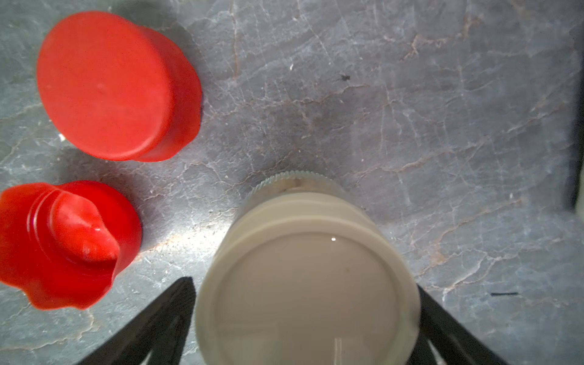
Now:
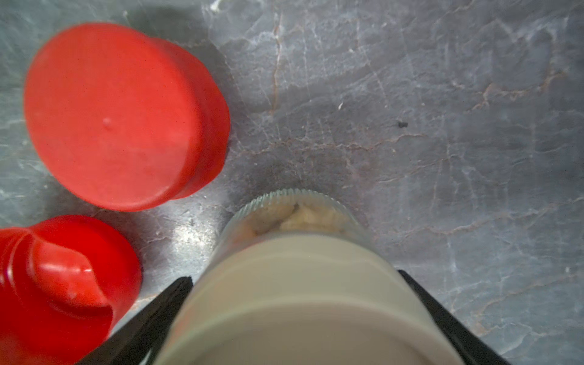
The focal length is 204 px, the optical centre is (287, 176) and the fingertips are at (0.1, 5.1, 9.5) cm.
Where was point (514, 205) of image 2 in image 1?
[454, 140]
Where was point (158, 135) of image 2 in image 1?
[139, 94]
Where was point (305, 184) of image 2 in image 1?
[270, 138]
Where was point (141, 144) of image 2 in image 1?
[126, 102]
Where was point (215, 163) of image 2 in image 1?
[191, 123]
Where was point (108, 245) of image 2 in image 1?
[111, 199]
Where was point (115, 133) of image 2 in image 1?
[106, 95]
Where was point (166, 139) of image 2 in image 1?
[145, 96]
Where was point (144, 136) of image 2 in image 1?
[128, 95]
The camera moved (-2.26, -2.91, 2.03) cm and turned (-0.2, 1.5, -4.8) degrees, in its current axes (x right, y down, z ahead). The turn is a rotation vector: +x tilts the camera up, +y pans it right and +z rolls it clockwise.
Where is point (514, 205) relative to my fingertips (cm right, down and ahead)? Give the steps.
Same point in image 1: (454, 140)
Lens distortion: small
With the camera's turn undone = (454, 140) rotated by (0.2, -1.5, 4.8) degrees = (448, 154)
Disparity in x = 448 - 514 = -66 px
Pixels from centre = 448 - 287 = 161 px
Depth = (focal length * move right - pixels from centre * move ahead) / disparity = (204 * (-2.26) - 161 * 2.03) / (-66) = (-461.04 - 326.83) / (-66) = -787.87 / (-66) = 11.9 cm
Right of the camera = (x - centre x) * depth / focal length = (514 - 287) * 11.9 / 204 = 13.2 cm
Down from the camera = (y - centre y) * depth / focal length = (205 - 176) * 11.9 / 204 = 1.7 cm
From the fingertips = (right, down, depth) - fingertips = (13.2, 1.7, 11.9) - (0.1, 5.1, 9.5) = (13.1, -3.4, 2.4) cm
Would the fingertips close on that exact spot? no
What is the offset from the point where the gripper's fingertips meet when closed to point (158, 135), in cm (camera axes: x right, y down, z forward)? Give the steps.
Same point in image 1: (139, 94)
Lens distortion: small
With the camera's turn undone = (139, 94) rotated by (0.2, -1.5, 4.8) degrees = (138, 79)
Disparity in y = 79 - 135 = -56 px
Pixels from centre = 79 - 176 = -97 px
Depth = (focal length * move down - pixels from centre * move ahead) / disparity = (204 * (-2.91) - (-97) * 2.03) / (-56) = (-593.64 - (-196.91)) / (-56) = -396.73 / (-56) = 7.1 cm
Right of the camera = (x - centre x) * depth / focal length = (158 - 287) * 7.1 / 204 = -4.5 cm
Down from the camera = (y - centre y) * depth / focal length = (135 - 176) * 7.1 / 204 = -1.4 cm
From the fingertips = (right, down, depth) - fingertips = (-4.5, -1.4, 7.1) - (0.1, 5.1, 9.5) = (-4.6, -6.5, -2.4) cm
Would the fingertips close on that exact spot? no
